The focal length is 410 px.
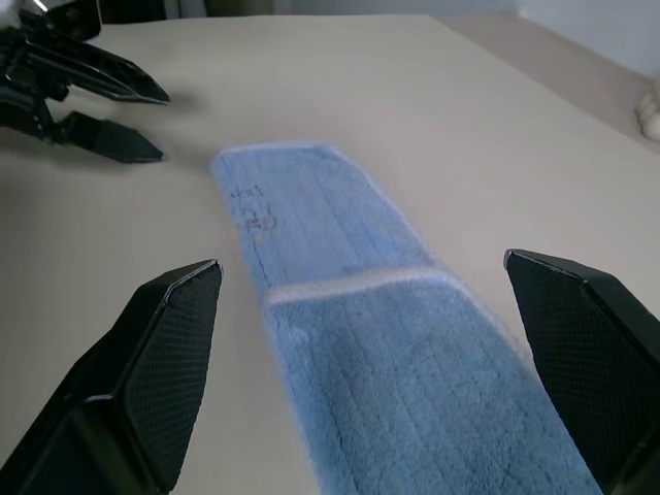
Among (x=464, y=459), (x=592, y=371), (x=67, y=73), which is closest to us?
(x=592, y=371)

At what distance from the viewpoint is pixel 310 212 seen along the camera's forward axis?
10.82 inches

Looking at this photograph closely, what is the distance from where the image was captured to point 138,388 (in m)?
0.059

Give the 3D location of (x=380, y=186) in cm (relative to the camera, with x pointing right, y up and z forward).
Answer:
(4.1, 4.7, 31.1)

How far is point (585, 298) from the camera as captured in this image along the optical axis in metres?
0.071

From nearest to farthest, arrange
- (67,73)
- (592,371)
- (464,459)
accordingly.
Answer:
(592,371), (464,459), (67,73)

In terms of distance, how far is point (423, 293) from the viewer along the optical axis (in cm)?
22.9

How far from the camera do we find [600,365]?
0.067m

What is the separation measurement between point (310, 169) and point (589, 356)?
259 millimetres

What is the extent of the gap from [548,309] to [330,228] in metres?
0.189

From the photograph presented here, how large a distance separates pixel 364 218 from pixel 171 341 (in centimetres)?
21.7

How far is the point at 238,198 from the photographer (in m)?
0.285

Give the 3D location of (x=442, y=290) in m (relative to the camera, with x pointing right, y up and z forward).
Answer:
(0.067, -0.025, 0.234)

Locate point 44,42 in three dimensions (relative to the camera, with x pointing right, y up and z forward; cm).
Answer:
(-17.1, 12.4, 24.5)

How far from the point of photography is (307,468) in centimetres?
16.2

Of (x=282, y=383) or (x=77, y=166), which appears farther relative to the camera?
(x=77, y=166)

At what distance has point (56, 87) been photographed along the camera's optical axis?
0.865 feet

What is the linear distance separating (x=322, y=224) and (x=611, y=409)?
0.696ft

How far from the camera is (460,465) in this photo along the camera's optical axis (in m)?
0.158

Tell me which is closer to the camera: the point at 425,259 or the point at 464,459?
the point at 464,459

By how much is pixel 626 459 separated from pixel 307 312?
16.1 centimetres

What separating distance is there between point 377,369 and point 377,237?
0.326 ft

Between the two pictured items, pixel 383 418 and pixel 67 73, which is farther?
pixel 67 73
